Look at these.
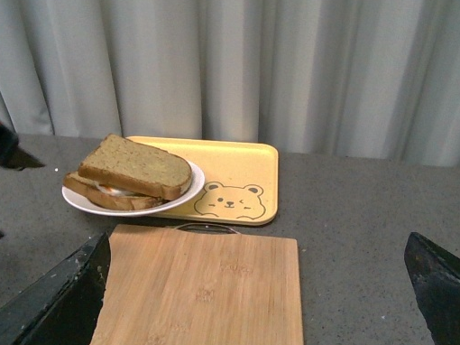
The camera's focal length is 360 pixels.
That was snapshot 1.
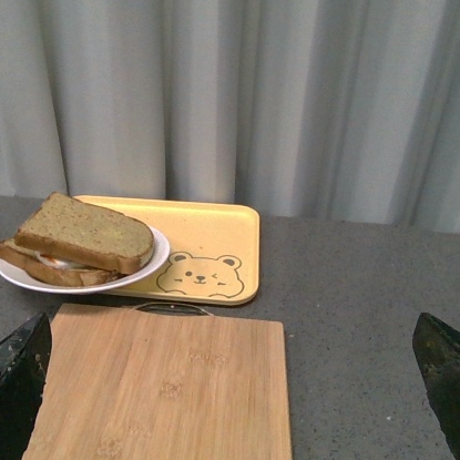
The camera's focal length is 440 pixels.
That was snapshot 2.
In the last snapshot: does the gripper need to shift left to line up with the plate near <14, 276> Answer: yes
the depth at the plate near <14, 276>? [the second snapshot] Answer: about 47.9 cm
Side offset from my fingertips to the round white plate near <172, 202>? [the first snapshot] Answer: 7.2 cm to the left
